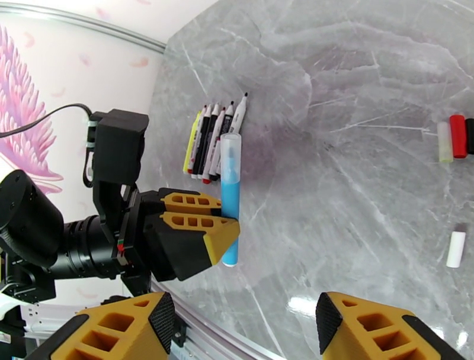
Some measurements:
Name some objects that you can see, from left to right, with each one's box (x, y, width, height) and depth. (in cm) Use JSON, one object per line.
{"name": "white marker", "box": [187, 105, 20, 71], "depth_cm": 44.7}
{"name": "black marker", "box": [193, 105, 19, 72], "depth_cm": 43.9}
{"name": "black marker", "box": [198, 104, 22, 75], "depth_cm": 42.4}
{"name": "white marker", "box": [202, 108, 24, 76], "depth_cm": 40.8}
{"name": "white marker", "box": [209, 101, 25, 80], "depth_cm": 39.7}
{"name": "white marker", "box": [216, 92, 32, 83], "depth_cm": 37.6}
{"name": "white marker cap", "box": [220, 133, 22, 51], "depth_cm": 18.4}
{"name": "white marker cap", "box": [437, 121, 16, 41], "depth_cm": 16.6}

